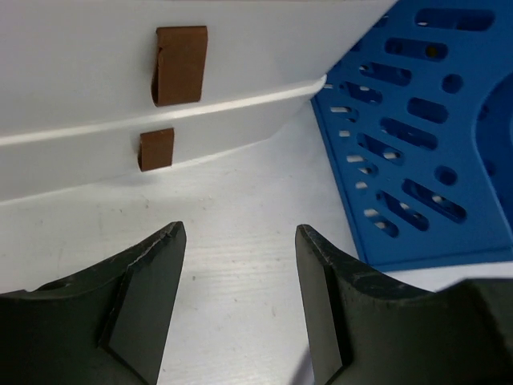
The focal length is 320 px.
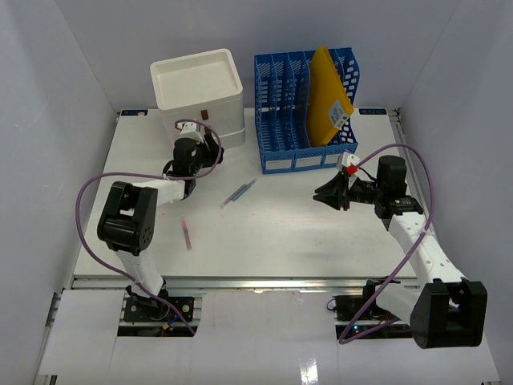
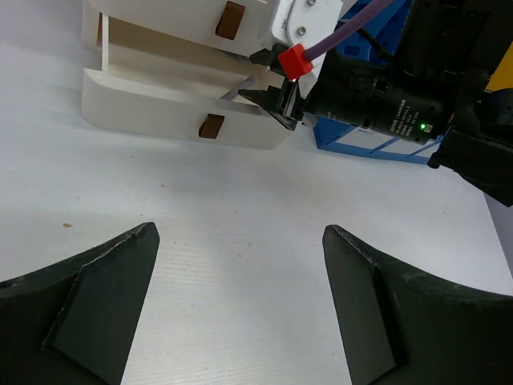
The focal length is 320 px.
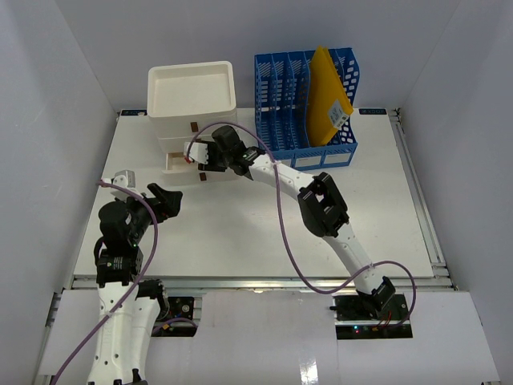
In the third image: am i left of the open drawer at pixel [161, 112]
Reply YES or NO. NO
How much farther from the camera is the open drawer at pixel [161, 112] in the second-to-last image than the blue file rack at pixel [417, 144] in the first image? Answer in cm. 10.1 centimeters
